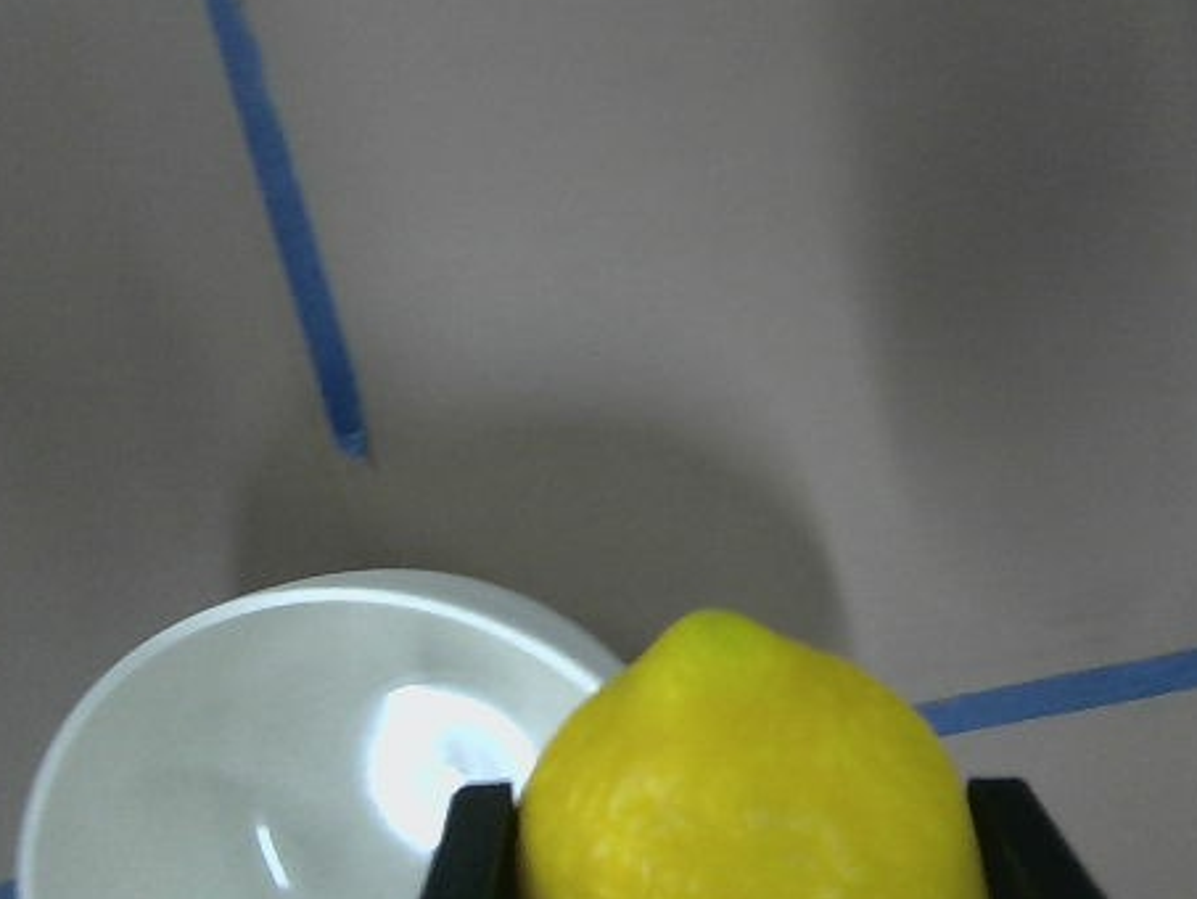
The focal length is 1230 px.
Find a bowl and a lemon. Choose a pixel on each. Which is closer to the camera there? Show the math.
Bowl: at (239, 799), depth ~ 30.5 cm
Lemon: at (751, 863), depth ~ 13.9 cm
Comparison: 13.9 < 30.5
Closer to the camera: lemon
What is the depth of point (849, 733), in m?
0.148
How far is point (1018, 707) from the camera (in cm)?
30.2
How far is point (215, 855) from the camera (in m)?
0.300
